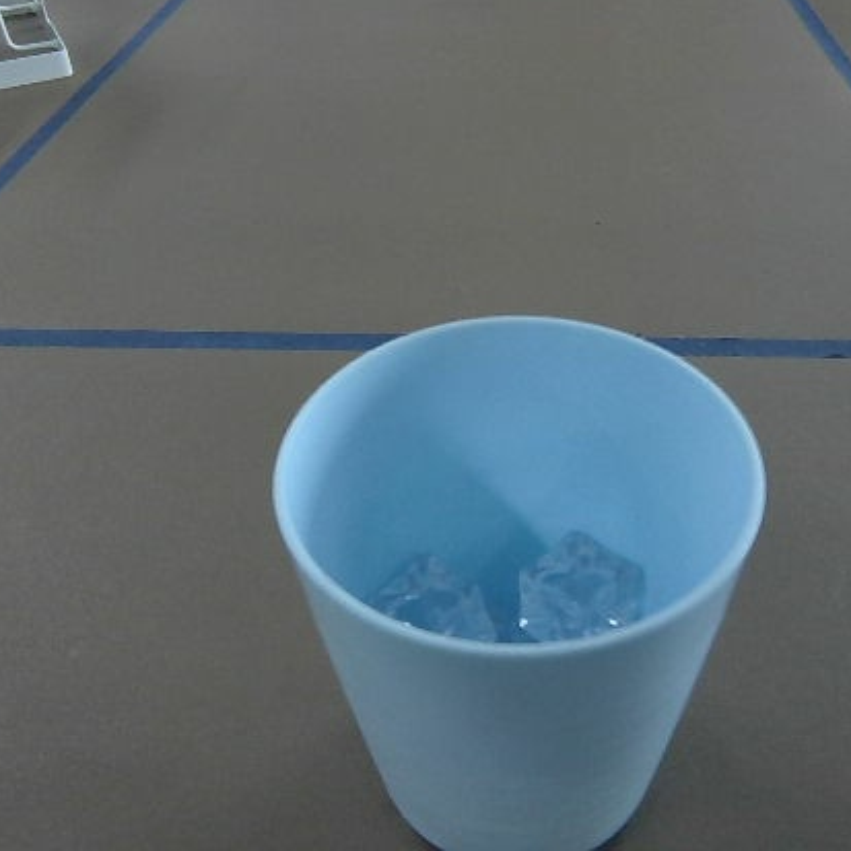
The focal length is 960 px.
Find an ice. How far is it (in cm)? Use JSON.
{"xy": [580, 592], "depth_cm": 19.5}
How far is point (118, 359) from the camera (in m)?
0.318
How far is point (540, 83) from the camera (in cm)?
50.3
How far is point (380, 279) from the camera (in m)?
0.356
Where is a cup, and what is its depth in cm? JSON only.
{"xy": [474, 439], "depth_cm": 19.3}
